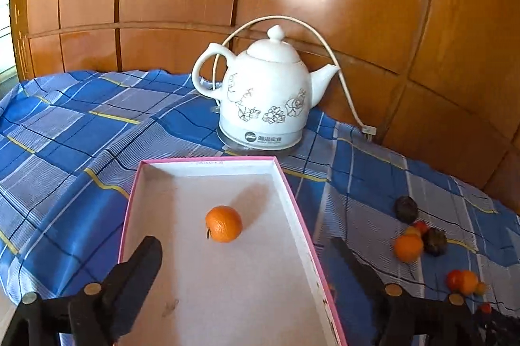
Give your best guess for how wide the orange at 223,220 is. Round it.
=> 3 cm.
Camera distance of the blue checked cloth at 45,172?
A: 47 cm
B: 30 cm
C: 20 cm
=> B: 30 cm
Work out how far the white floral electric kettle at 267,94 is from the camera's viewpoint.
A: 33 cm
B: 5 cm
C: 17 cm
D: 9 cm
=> A: 33 cm
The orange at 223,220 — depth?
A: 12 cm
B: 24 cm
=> B: 24 cm
